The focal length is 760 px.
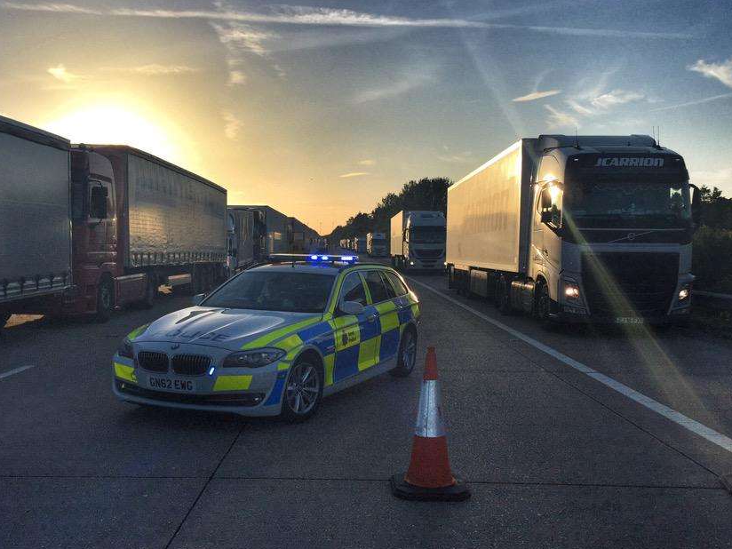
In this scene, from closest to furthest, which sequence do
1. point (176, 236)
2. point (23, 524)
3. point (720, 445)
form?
point (23, 524)
point (720, 445)
point (176, 236)

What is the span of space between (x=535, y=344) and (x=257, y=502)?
8.98m

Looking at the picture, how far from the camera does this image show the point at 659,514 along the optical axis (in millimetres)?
4597

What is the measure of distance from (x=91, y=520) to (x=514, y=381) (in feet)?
19.5

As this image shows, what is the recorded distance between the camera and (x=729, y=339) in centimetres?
1450

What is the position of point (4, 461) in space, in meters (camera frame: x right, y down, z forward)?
(-2.66, 1.38, 5.49)

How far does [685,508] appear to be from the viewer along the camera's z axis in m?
4.72

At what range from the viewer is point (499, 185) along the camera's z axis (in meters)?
18.5

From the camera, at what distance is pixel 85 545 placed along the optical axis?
394cm

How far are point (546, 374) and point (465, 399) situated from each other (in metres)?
2.10

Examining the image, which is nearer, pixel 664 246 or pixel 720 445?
pixel 720 445

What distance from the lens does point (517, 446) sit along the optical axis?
616 cm

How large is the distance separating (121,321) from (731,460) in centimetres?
1332

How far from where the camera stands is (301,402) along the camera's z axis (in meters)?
6.86

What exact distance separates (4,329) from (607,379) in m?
11.4

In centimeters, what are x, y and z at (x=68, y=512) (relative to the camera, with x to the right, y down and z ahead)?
(-176, 141, 443)

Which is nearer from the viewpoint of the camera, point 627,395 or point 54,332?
point 627,395

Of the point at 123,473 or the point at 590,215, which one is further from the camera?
the point at 590,215

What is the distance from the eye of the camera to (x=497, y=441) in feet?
20.6

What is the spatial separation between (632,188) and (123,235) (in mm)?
10919

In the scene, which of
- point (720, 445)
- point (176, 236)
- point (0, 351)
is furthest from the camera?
point (176, 236)

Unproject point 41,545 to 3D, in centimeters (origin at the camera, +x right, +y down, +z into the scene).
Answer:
(-170, 142, 391)

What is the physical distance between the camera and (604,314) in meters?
13.6
